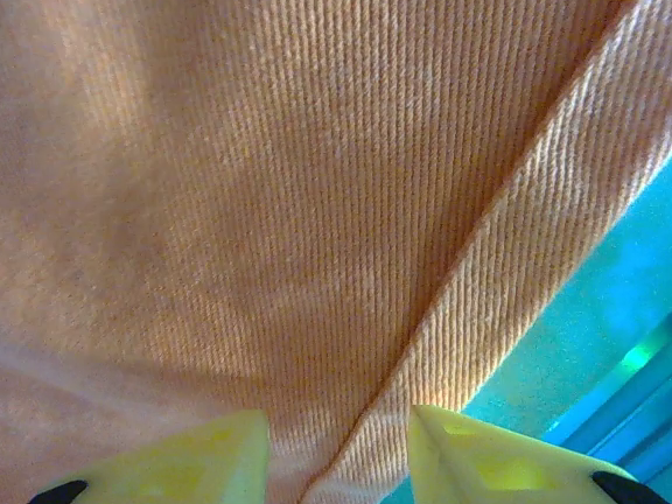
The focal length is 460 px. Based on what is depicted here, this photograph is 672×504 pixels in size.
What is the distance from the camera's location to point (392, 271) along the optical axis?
3.58 inches

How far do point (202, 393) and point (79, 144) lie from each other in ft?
0.205

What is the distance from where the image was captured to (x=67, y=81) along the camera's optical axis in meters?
0.081

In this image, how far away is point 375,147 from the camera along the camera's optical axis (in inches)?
3.19

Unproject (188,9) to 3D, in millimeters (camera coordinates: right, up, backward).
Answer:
(-24, 40, -74)

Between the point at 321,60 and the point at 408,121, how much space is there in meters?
0.018

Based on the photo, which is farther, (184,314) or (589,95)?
(184,314)

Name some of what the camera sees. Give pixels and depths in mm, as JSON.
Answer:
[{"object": "trousers", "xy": [303, 205], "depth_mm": 87}]

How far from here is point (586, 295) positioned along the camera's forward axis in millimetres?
88

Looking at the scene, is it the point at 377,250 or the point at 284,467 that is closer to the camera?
the point at 377,250

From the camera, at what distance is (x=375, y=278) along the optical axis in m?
0.092

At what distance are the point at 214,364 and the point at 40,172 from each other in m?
0.055

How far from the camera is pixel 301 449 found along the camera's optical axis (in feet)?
0.373

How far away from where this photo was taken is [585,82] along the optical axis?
7.2cm

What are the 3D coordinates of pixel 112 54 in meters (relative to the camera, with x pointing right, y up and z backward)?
(-0.040, 0.035, -0.079)

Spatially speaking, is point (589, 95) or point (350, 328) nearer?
point (589, 95)

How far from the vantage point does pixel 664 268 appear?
0.084m
